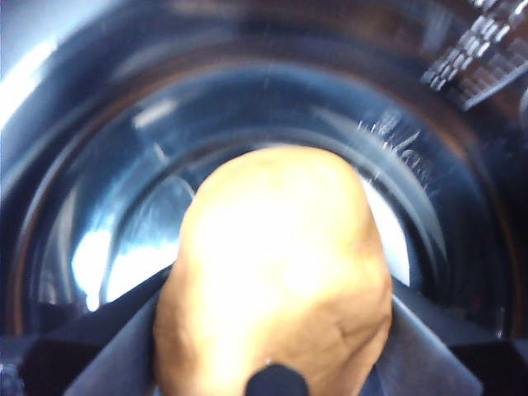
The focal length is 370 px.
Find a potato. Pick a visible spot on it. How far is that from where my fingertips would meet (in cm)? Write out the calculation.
Where the fingertips would meet: pixel (270, 268), depth ≈ 13.4 cm
Potato: pixel (276, 281), depth ≈ 7.7 cm
Forward = object depth - fingertip depth = 7.7 - 13.4 = -5.7 cm
Right of the fingertips ≈ 0.1 cm
Down from the fingertips ≈ -0.8 cm
Straight-line distance = √(forward² + right² + down²) = √((-5.7)² + 0.1² + (-0.8)²) = 5.8 cm
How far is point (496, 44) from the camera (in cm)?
9.6
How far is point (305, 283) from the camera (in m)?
0.08
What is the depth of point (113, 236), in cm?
15.4
